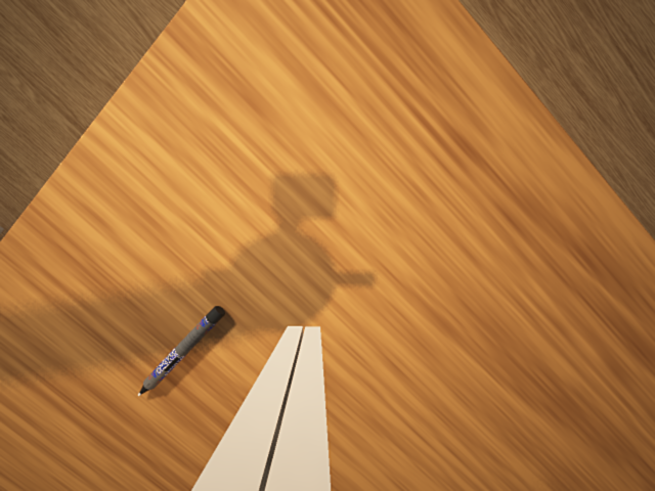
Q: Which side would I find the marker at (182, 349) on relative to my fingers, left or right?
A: left
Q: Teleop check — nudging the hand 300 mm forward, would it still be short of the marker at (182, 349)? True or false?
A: false
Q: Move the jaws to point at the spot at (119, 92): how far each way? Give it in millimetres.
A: left by 151 / up by 122
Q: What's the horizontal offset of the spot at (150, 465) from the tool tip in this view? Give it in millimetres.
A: left by 166
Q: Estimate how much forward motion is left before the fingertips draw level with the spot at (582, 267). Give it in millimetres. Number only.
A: 130
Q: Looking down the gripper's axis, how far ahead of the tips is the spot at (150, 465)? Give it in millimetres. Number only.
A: 122
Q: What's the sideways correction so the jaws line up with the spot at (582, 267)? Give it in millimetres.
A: right by 206
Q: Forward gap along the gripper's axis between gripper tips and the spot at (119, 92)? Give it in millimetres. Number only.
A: 130
